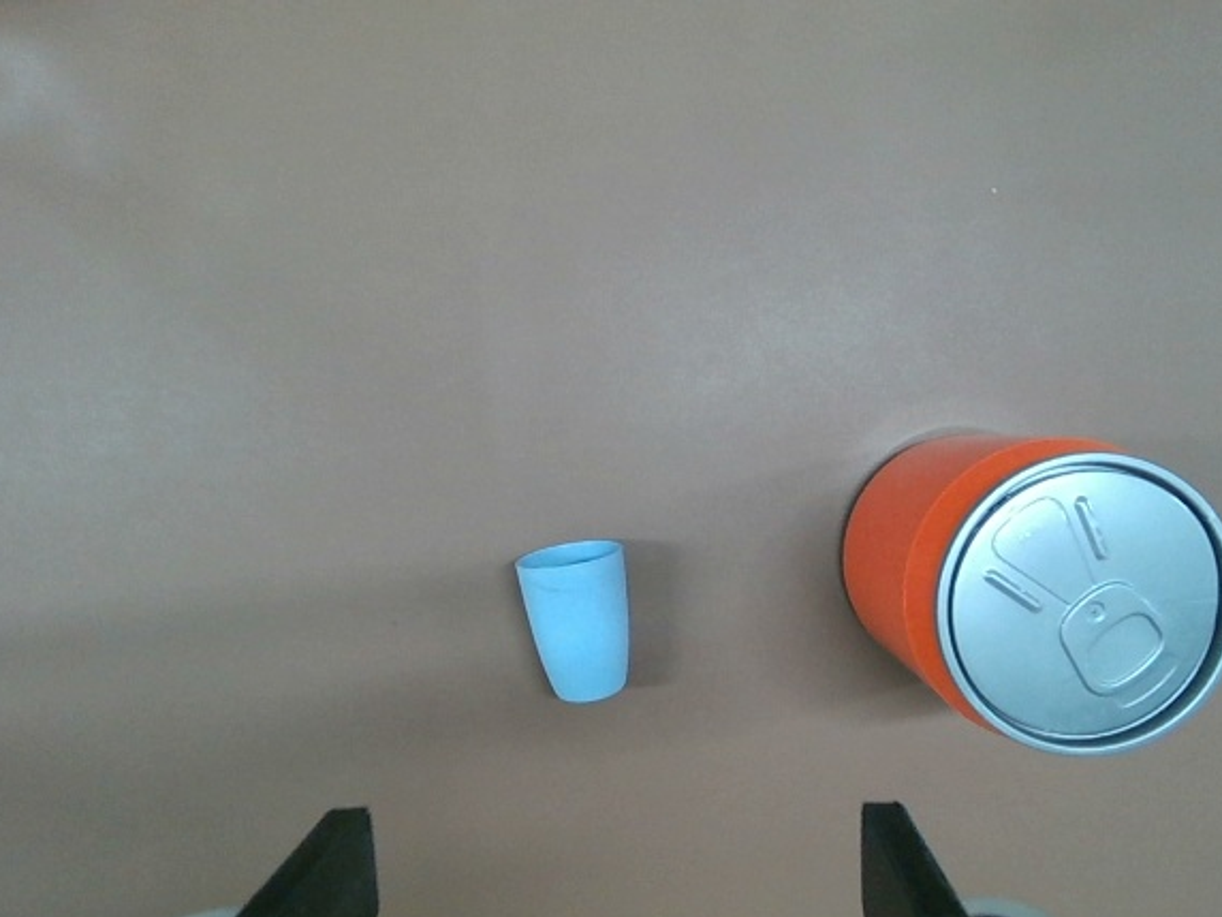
Determine whether the cup at (571,582) is narrower than 10 centimetres.
yes

Work out how long the cup at (571,582) is.
around 12.0 centimetres

How far is the cup at (571,582) located from the grey lid at (1088,586)?
around 32.4 centimetres

Estimate how far from the lens the cup at (571,582) is.
around 57.8 centimetres

